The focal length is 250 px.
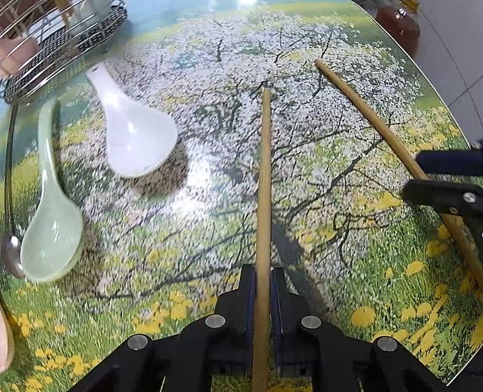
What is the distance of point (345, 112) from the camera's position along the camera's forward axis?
0.155 metres

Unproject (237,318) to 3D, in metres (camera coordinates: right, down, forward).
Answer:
(-0.002, 0.042, 0.079)

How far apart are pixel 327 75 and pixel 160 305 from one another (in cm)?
18.8

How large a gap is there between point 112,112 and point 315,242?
0.477 feet

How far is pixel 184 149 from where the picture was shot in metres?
0.143

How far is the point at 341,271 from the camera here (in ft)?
0.416

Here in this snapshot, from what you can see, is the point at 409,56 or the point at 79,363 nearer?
the point at 79,363

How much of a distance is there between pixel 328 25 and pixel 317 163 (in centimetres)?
15.2

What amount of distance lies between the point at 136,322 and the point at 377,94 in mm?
226

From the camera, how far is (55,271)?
3.90 inches

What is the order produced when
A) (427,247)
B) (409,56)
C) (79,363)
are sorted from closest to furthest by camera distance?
(79,363) < (427,247) < (409,56)

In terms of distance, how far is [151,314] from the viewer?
11.7 centimetres

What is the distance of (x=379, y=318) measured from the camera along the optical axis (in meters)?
0.119

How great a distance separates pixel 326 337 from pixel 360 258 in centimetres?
7.6

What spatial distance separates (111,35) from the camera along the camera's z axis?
0.158 meters

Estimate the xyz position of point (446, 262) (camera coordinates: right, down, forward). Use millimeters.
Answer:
(146, 46, 129)

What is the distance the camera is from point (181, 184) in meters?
0.137

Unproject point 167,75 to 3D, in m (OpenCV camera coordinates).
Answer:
(-0.054, -0.086, 0.158)

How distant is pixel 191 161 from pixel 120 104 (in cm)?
6.1

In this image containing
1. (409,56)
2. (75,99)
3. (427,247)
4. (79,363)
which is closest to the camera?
(79,363)

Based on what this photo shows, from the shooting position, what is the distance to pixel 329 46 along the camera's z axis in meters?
0.174

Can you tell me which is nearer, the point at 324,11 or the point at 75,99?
the point at 75,99

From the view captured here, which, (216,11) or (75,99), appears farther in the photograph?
(216,11)
